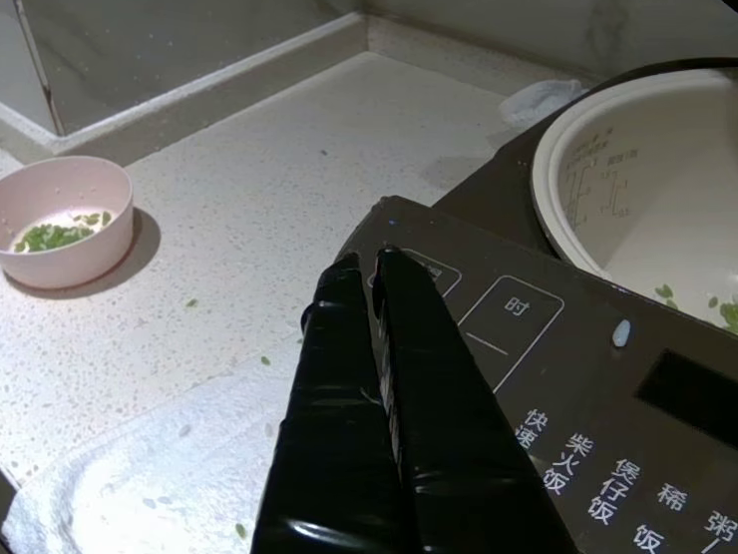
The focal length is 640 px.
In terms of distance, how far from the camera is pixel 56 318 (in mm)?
435

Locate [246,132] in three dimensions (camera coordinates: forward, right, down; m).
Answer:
(0.633, -0.122, -0.142)

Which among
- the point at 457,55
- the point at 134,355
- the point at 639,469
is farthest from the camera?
the point at 457,55

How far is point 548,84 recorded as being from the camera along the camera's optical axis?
0.58 metres

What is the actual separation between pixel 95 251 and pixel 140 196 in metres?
0.12

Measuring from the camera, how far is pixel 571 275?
174 mm

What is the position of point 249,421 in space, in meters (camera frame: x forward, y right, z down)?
(0.366, -0.070, 0.085)

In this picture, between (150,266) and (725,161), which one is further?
(150,266)

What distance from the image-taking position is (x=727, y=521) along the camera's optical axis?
12.7cm

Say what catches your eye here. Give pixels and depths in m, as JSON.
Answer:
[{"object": "white cloth", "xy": [157, 518], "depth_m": 0.318}]

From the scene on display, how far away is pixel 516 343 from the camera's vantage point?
160 mm

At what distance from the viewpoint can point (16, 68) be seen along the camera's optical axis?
0.52 m

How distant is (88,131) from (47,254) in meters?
0.17

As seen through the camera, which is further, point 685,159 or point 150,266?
point 150,266

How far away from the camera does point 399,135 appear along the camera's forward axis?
0.63 metres

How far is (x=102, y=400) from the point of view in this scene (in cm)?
38.3

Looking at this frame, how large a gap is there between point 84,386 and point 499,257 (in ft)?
1.02

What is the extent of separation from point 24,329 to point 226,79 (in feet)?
1.08
